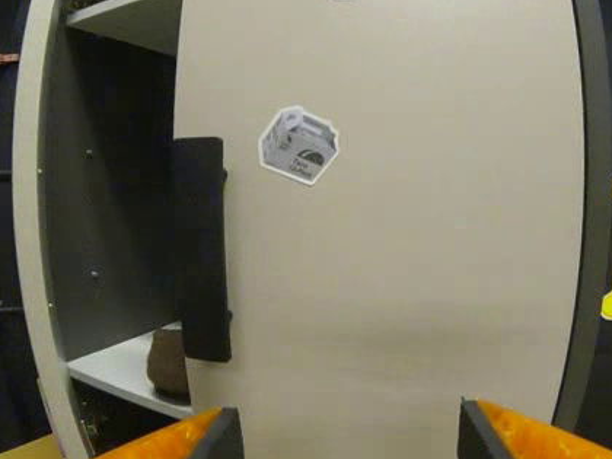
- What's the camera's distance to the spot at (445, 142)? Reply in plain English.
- The depth is 233 mm.
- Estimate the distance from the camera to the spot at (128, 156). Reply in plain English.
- Its depth is about 572 mm.
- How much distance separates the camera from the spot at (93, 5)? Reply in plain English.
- 463 mm or so.
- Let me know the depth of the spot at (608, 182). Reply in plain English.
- Around 204 mm.
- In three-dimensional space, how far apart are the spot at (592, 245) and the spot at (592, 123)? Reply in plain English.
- Around 74 mm.
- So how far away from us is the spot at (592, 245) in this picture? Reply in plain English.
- Looks like 213 mm.
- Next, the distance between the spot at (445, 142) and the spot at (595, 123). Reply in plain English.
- Approximately 84 mm.
